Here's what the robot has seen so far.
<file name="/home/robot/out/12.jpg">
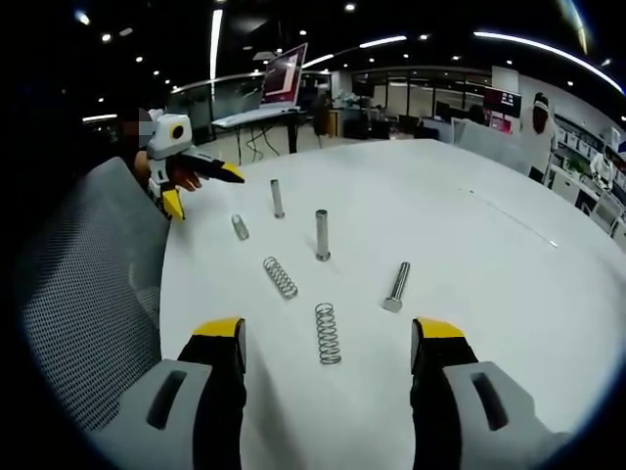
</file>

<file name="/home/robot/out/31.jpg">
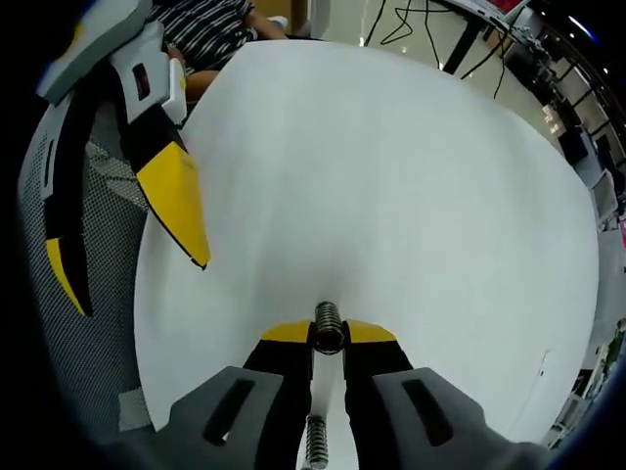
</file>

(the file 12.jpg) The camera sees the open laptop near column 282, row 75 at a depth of 24.9 inches.
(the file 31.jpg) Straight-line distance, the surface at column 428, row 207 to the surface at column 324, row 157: 4.0 inches.
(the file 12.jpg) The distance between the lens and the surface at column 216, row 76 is 126.7 inches.
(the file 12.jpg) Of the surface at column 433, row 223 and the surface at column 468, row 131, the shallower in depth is the surface at column 433, row 223.
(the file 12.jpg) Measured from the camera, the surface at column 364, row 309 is 6.8 inches away.
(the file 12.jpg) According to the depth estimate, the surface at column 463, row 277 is 7.4 inches from the camera.
